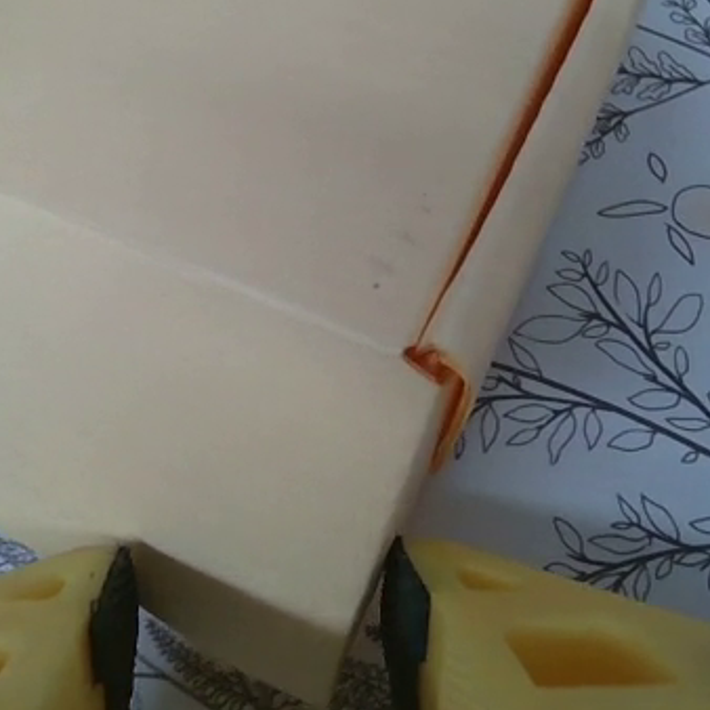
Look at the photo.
Question: how far till the fingertips are even with the paper box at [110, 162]
Give it in mm.
Answer: Around 24 mm to go.

Question: Find the left/right offset of the paper box relative to the tips of the gripper. Give it in mm.
Answer: Estimate: 18 mm left.

